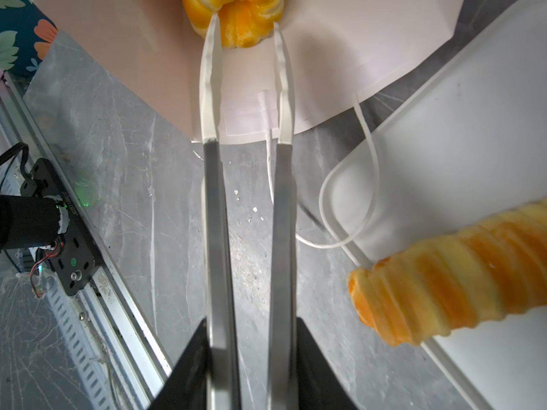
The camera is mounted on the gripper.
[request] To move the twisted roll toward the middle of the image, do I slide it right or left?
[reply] left
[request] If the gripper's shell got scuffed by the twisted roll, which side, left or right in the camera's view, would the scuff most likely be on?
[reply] right
